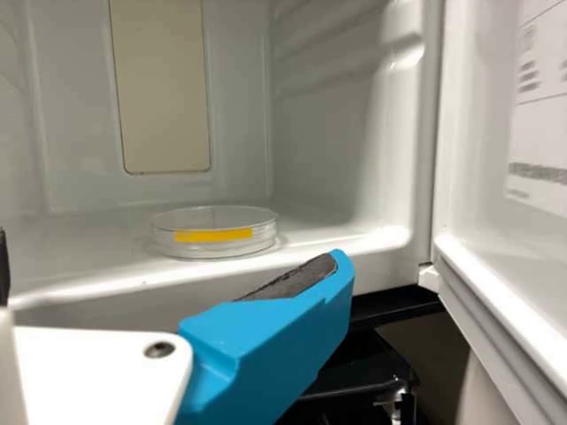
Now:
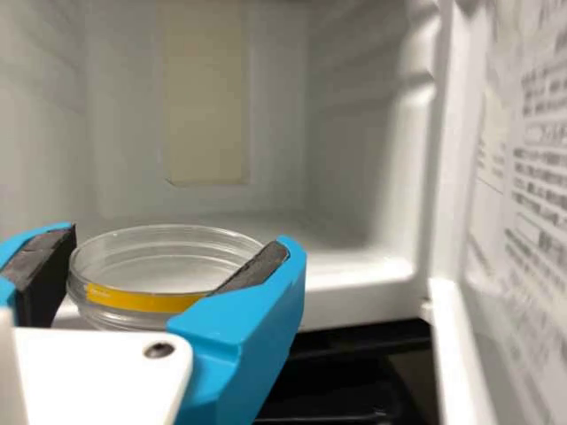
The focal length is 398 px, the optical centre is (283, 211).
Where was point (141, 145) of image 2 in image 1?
[90, 131]
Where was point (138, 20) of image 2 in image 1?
out of view
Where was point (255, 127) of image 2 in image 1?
[216, 110]
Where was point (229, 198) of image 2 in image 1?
[191, 187]
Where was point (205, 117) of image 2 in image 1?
[162, 100]
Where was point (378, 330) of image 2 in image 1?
[378, 299]
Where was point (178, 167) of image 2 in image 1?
[133, 155]
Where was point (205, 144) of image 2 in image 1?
[162, 130]
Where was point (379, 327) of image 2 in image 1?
[378, 296]
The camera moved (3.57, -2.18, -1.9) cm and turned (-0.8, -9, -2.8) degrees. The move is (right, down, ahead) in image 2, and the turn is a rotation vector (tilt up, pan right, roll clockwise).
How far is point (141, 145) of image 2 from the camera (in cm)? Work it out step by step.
Same point in image 1: (90, 131)
Lens distortion: small
Without the rotation = (90, 131) rotated by (0.8, 9, 2.8) degrees = (166, 123)
Shift in x = 166 − 141 = 25 px
Pixels from centre = 166 − 283 = -117 px
Depth = (focal length × move right − pixels from centre × move ahead) ÷ shift = (398 × 3.57 − (-117) × (-1.9)) ÷ 25 = (1420.86 − 222.3) ÷ 25 = 1198.56 ÷ 25 = 47.9 cm
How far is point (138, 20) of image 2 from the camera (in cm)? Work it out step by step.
Same point in image 1: out of view, so can't triangulate
Estimated depth ≈ 44.2 cm
